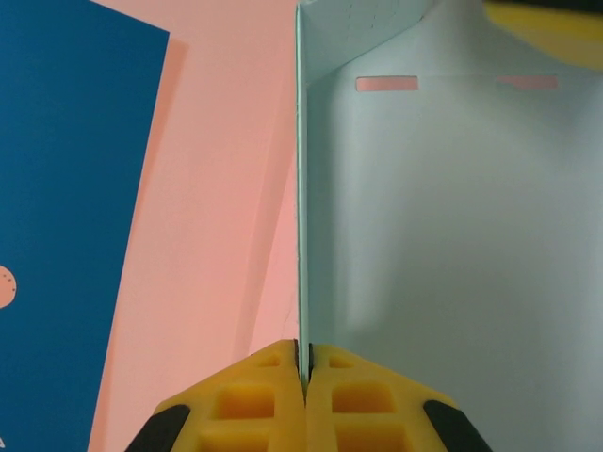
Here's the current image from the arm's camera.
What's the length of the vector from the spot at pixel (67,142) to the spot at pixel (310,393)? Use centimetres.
Approx. 30.0 cm.
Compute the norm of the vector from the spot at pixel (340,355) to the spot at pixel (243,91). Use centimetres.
Approx. 30.1 cm.
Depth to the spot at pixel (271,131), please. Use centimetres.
Approx. 35.2 cm.
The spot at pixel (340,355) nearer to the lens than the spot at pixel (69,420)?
Yep.
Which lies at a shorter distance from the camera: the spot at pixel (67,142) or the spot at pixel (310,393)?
The spot at pixel (310,393).
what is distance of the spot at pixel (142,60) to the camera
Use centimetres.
Approx. 29.9 cm.
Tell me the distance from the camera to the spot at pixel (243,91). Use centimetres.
Approx. 33.6 cm.
